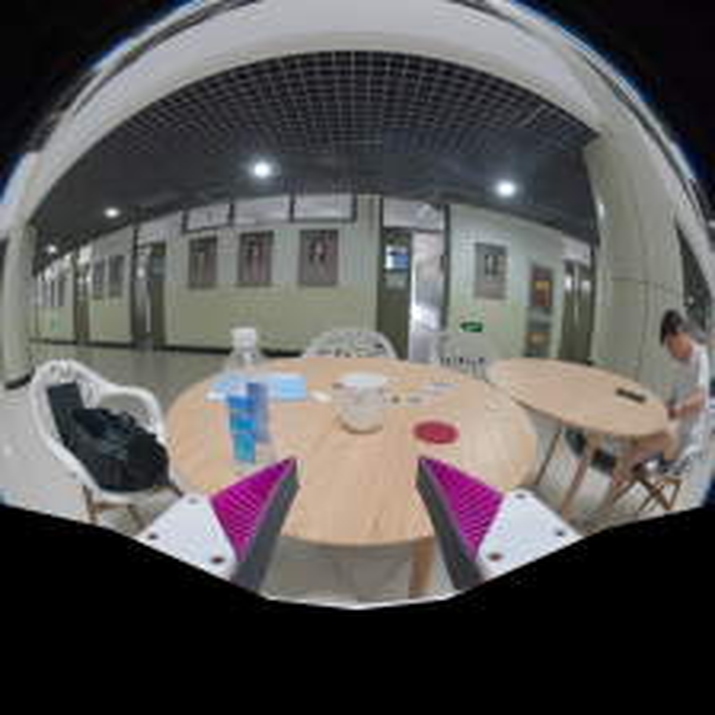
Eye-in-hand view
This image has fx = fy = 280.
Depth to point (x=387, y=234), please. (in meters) 4.041 m
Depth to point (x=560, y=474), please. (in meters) 1.413 m
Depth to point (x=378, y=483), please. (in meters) 0.363 m
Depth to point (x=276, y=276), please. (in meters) 4.105 m
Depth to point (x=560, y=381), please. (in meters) 0.850 m
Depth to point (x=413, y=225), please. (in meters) 4.013 m
